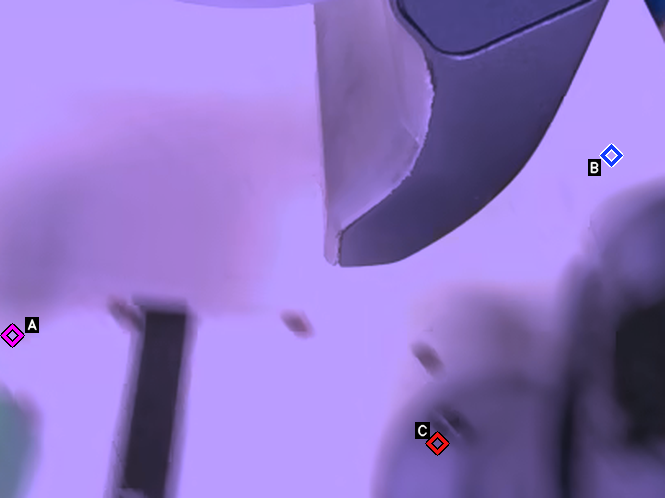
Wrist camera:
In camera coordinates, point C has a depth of 218 mm.
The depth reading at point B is 338 mm.
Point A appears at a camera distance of 220 mm.
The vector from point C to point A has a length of 149 mm.
